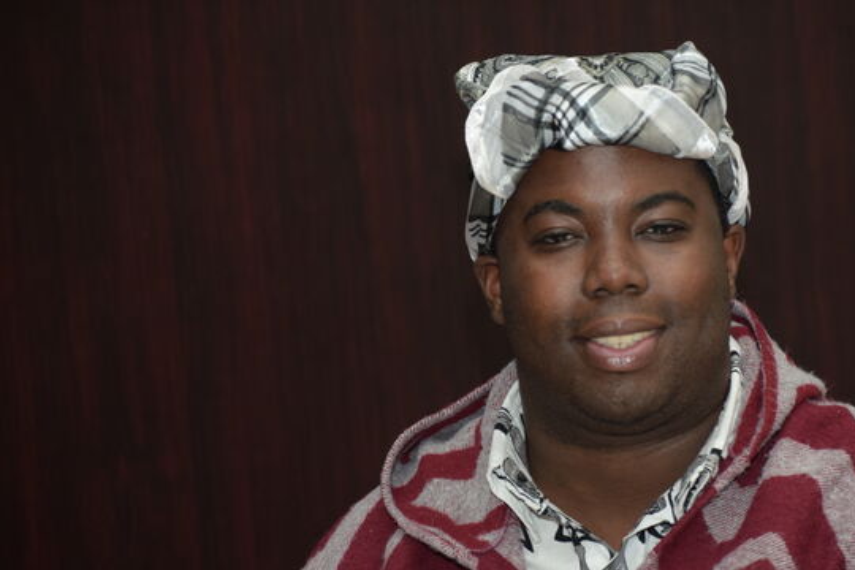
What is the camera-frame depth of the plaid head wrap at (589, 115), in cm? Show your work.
Edge pixels: (466, 210), (748, 173)
Actual size parallel to the image plane ~ 18.7 cm
Size in the image = sqrt((748 - 466)**2 + (210 - 173)**2) = 284 px
Focal length ~ 5120 px
Distance from the camera = focal length * actual size / size in the image = 5120 * 18.7 / 284 = 337.1 cm
